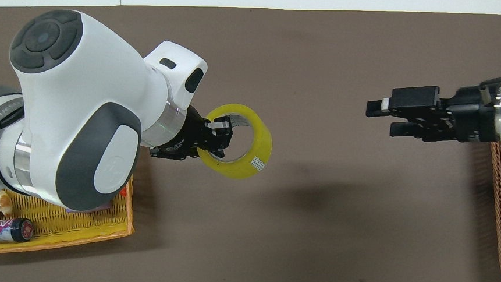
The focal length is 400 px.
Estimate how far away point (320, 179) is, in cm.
85.3
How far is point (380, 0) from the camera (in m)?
0.890
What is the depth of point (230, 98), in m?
0.874
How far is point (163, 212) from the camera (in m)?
0.848
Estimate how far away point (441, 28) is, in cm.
88.5
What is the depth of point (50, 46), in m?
0.330
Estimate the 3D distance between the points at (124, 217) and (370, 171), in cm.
52.3
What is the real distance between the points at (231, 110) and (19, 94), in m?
0.289
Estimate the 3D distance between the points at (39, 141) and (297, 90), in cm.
60.4
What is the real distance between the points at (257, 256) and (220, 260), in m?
0.078
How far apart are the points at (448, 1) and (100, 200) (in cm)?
85.3
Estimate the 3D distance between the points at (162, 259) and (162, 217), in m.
0.090
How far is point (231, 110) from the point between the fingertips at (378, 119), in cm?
22.9
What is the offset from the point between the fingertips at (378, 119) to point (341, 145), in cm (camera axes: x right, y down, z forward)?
-2.4, 1.1, 25.6
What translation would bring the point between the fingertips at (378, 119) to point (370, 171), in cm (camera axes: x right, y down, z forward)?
3.7, 6.6, 25.1
